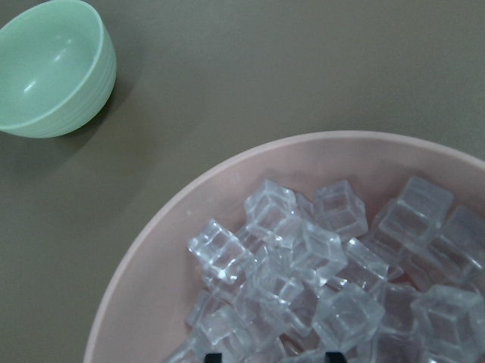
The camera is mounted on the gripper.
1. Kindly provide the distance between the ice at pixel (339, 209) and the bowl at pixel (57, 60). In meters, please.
0.320
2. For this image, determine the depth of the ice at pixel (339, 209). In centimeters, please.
17.3
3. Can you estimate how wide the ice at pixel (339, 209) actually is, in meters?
0.024
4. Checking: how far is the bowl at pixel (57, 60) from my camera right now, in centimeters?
34.8
